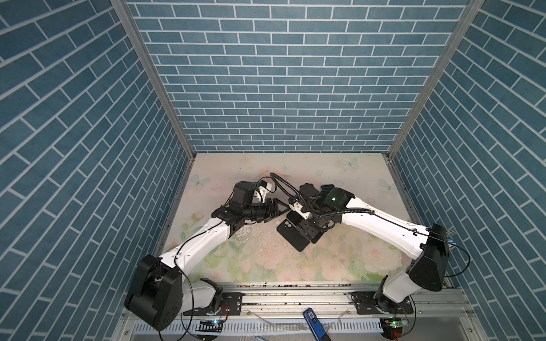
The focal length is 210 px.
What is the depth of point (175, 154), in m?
1.117
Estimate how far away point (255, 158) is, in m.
1.224
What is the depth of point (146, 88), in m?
0.879
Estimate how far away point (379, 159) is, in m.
1.236
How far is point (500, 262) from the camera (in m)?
0.642
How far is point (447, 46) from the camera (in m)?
0.813
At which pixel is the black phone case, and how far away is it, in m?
(293, 235), 0.926 m
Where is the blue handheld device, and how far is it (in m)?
(318, 332), 0.692 m
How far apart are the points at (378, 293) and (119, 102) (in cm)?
106.6
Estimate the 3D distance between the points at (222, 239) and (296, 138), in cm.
76.1
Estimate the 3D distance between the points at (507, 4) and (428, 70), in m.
0.287
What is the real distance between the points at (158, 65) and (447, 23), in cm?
113.4
